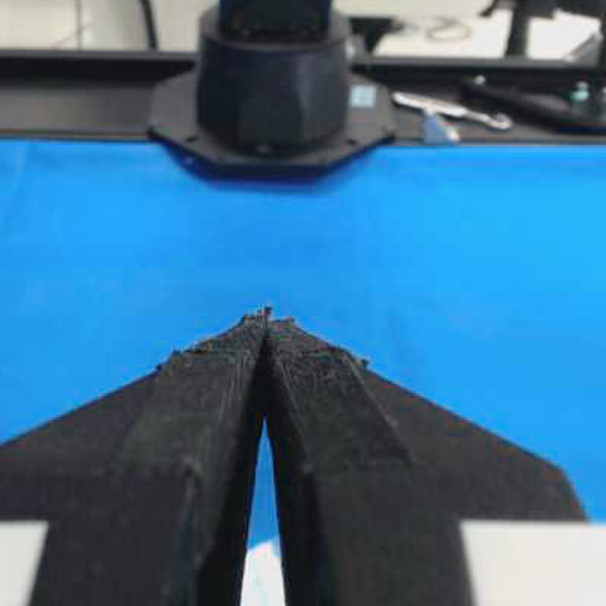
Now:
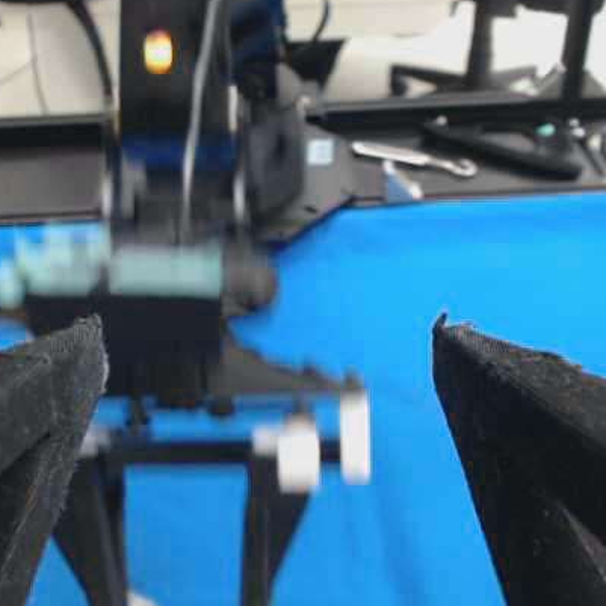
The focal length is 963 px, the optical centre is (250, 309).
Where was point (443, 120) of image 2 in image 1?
[482, 79]
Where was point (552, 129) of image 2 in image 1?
[586, 94]
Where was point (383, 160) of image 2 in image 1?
[422, 109]
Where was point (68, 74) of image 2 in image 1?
[116, 36]
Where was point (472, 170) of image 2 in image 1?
[507, 124]
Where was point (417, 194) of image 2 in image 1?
[454, 137]
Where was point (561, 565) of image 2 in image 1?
on the gripper
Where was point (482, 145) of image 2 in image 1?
[518, 102]
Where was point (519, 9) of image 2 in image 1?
[556, 12]
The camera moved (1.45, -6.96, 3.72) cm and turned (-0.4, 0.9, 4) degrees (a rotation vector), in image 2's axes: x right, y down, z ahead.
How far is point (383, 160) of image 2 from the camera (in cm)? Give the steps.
In image 1: (422, 109)
Lens distortion: small
With the camera's turn undone = (422, 109) rotated by (0.4, -0.9, -4) degrees = (392, 92)
Parallax in y = 92 - 160 = -68 px
Pixels from centre = 92 - 309 = -217 px
Depth = (focal length * move down - pixels from centre * move ahead) / parallax = (963 * (-6.96) - (-217) * 3.72) / (-68) = (-6702.48 - (-807.24)) / (-68) = -5895.24 / (-68) = 86.7 cm
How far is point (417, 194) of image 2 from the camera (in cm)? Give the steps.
In image 1: (454, 137)
Lens distortion: small
With the camera's turn undone = (454, 137) rotated by (0.4, -0.9, -4) degrees = (426, 117)
Parallax in y = 117 - 194 = -77 px
Pixels from centre = 117 - 309 = -192 px
Depth = (focal length * move down - pixels from centre * move ahead) / parallax = (963 * (-6.96) - (-192) * 3.72) / (-77) = (-6702.48 - (-714.24)) / (-77) = -5988.24 / (-77) = 77.8 cm
